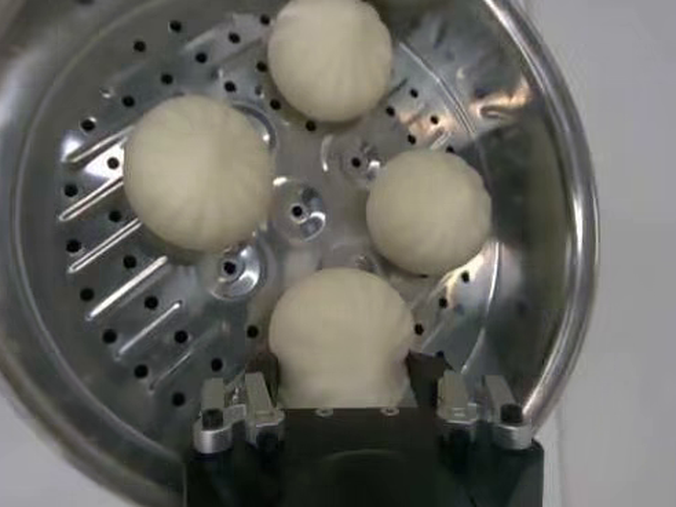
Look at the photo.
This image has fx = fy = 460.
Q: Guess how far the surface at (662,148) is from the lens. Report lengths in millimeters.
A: 414 millimeters
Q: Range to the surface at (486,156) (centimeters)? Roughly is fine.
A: 30 centimeters
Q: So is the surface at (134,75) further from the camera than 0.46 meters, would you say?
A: Nope
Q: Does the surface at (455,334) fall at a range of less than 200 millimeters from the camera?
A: Nope
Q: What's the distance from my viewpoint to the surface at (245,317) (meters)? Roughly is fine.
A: 0.24 meters
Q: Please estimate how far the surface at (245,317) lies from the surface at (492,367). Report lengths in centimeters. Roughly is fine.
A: 15 centimeters
